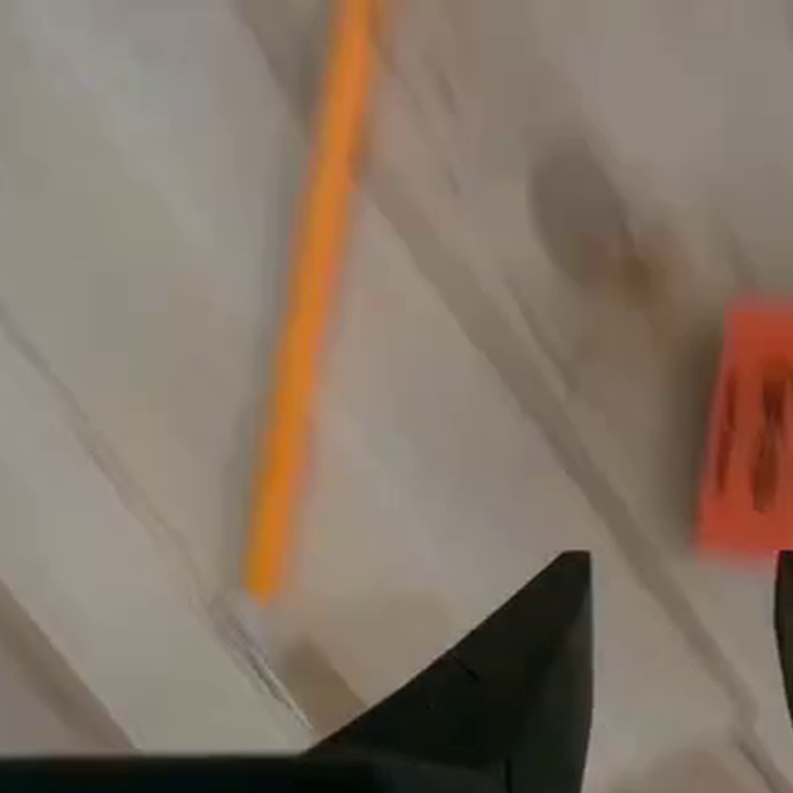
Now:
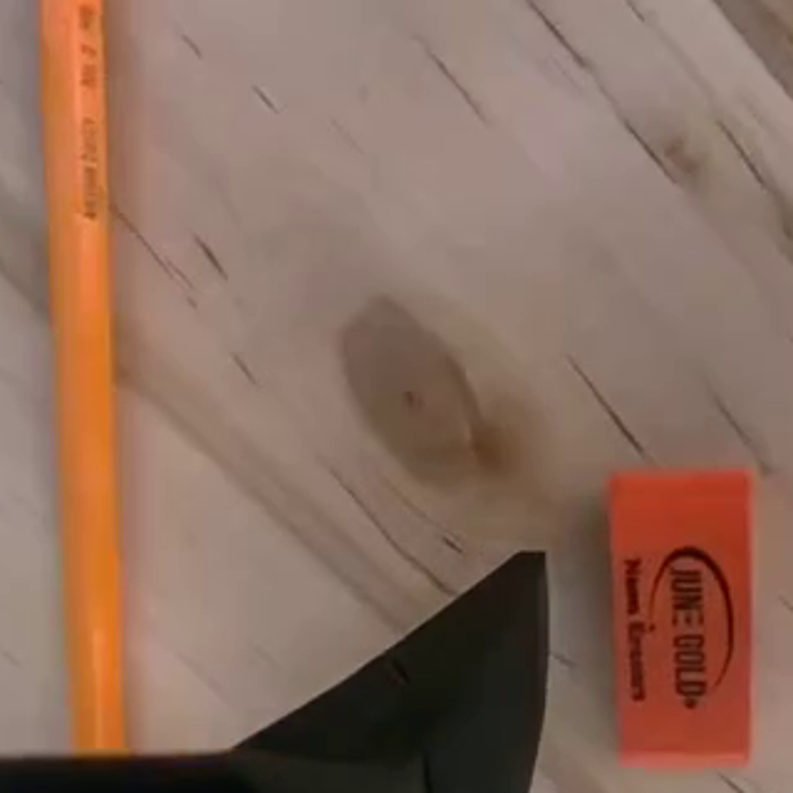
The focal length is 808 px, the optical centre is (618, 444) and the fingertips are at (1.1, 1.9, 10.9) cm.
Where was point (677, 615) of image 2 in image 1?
[762, 427]
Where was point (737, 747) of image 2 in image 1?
[788, 545]
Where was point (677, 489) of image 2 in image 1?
[778, 326]
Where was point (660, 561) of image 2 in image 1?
[755, 381]
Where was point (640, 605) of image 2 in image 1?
[734, 418]
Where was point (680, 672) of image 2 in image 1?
[756, 474]
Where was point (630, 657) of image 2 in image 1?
[718, 460]
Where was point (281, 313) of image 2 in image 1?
[492, 145]
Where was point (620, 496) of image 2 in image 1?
[733, 327]
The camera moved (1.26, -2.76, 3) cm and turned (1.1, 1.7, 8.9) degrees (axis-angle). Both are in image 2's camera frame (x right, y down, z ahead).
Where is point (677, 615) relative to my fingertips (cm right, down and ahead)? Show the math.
In image 1: (762, 427)
Lens distortion: small
Corrected for the turn = (762, 427) rotated by (-1.1, -1.7, -8.9) degrees = (734, 422)
Shift in y = 422 - 615 = -193 px
Pixels from centre = 422 - 444 = -22 px
Depth = (focal length * move down - pixels from centre * move ahead) / shift = (808 * (-2.76) - (-22) * 3) / (-193) = (-2230.08 - (-66)) / (-193) = -2164.08 / (-193) = 11.2 cm
Right of the camera = (x - centre x) * depth / focal length = (677 - 618) * 11.2 / 808 = 0.8 cm
Down from the camera = (y - centre y) * depth / focal length = (615 - 444) * 11.2 / 808 = 2.4 cm
From the fingertips = (right, down, depth) - fingertips = (0.8, 2.4, 11.2) - (1.1, 1.9, 10.9) = (-0.3, 0.5, 0.3) cm
Would the fingertips close on that exact spot? yes
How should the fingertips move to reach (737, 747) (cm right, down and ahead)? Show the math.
In image 1: (788, 545)
Lens distortion: small
Corrected for the turn = (788, 545) rotated by (-1.1, -1.7, -8.9) degrees = (778, 534)
Shift in y = 534 - 747 = -213 px
Pixels from centre = 534 - 444 = 90 px
Depth = (focal length * move down - pixels from centre * move ahead) / shift = (808 * (-2.76) - 90 * 3) / (-213) = (-2230.08 - 270) / (-213) = -2500.08 / (-213) = 11.7 cm
Right of the camera = (x - centre x) * depth / focal length = (737 - 618) * 11.7 / 808 = 1.7 cm
Down from the camera = (y - centre y) * depth / focal length = (747 - 444) * 11.7 / 808 = 4.4 cm
From the fingertips = (right, down, depth) - fingertips = (1.7, 4.4, 11.7) - (1.1, 1.9, 10.9) = (0.6, 2.5, 0.8) cm
Would the fingertips close on that exact spot? no
